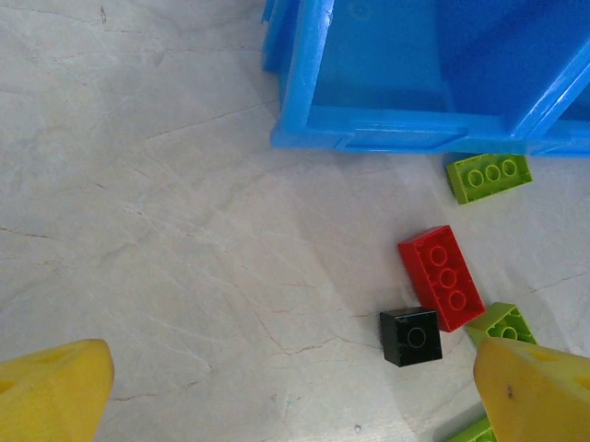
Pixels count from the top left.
The depth of the green lego @ <489, 175> is 10.7in.
Measured from the camera, the closer of the spot at <79, 83> and the spot at <576, 422> is the spot at <576, 422>.
Ranking the spot at <465, 87> and the spot at <540, 47> by depth, the farther comes out as the spot at <465, 87>.
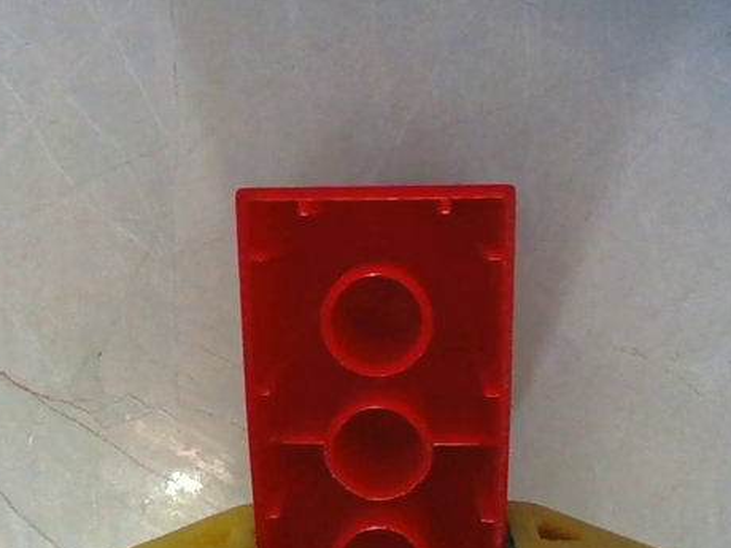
The depth of the red brick @ <380, 431> is 3.0in.
